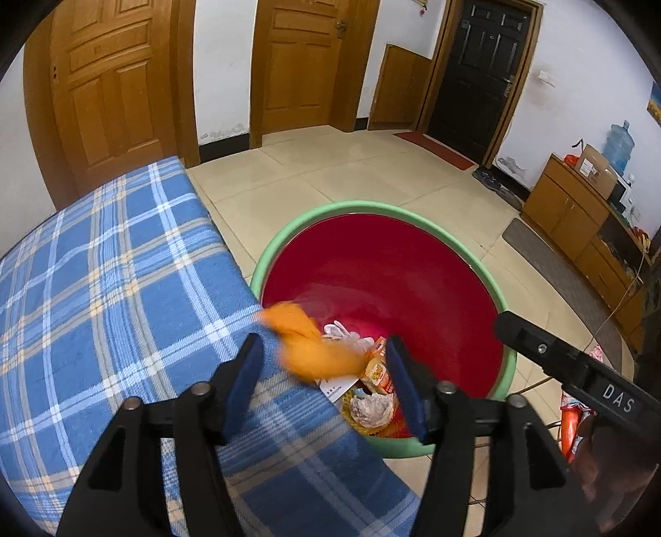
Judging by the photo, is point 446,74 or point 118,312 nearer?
point 118,312

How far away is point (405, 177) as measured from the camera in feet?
4.986

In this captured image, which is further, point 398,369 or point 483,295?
point 483,295

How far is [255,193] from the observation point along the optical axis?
1.191m

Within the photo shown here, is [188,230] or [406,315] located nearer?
[188,230]

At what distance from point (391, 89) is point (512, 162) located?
1298mm

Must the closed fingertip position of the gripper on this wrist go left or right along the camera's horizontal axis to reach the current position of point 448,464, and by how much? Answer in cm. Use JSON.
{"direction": "right", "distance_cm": 3.0}

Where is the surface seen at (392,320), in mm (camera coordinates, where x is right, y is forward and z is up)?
(103, 393, -75)

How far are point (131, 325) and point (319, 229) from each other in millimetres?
193

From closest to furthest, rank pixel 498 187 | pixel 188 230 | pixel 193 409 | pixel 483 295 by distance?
pixel 193 409 → pixel 188 230 → pixel 483 295 → pixel 498 187

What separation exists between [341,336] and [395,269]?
0.152 meters

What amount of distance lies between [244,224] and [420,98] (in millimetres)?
2370

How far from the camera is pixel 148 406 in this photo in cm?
6.3

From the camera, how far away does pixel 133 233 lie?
181mm

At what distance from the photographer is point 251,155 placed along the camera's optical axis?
1449mm

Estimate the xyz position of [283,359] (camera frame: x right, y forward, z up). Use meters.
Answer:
(-0.025, 0.139, -0.050)

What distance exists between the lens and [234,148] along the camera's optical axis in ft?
4.657

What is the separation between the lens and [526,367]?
723 mm

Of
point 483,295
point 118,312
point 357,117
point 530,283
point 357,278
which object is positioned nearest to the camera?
point 118,312

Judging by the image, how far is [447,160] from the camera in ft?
6.262

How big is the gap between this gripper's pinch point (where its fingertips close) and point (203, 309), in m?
0.083

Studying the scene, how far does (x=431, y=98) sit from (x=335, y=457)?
2941 mm

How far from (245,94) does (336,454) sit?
166.1 cm

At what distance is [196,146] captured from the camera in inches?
48.59

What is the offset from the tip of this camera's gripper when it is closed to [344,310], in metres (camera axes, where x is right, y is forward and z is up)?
(0.027, 0.277, -0.025)

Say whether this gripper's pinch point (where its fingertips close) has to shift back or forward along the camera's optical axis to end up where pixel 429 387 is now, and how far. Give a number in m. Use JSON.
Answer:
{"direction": "back", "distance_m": 0.054}

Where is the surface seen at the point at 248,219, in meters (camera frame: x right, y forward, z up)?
(-0.345, 1.052, 0.233)
